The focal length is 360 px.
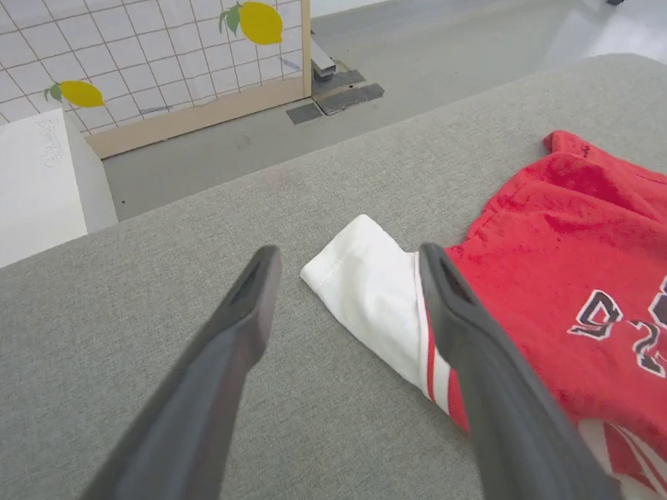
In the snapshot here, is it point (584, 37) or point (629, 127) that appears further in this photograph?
point (584, 37)

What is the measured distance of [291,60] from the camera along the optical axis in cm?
72.9

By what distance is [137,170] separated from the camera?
2.360ft

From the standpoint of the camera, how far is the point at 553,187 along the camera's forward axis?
0.280m

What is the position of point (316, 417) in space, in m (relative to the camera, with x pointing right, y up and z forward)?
(-0.010, -0.093, 0.203)

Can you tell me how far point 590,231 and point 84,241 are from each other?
37.9cm

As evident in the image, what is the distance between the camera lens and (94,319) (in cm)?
22.6

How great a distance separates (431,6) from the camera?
104.9 centimetres

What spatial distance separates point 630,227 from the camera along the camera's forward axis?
0.264 m

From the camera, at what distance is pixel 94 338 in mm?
220

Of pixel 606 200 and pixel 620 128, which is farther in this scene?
pixel 620 128

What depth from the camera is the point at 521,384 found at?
0.221 feet

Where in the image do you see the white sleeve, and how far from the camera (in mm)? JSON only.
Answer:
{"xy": [367, 302], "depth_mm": 222}

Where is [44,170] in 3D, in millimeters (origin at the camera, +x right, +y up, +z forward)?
(-442, 121, 533)

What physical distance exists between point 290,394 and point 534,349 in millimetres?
143

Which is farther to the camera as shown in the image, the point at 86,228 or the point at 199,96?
the point at 199,96

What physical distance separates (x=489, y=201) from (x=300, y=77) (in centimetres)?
63.3

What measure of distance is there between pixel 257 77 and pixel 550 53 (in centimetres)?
85.4
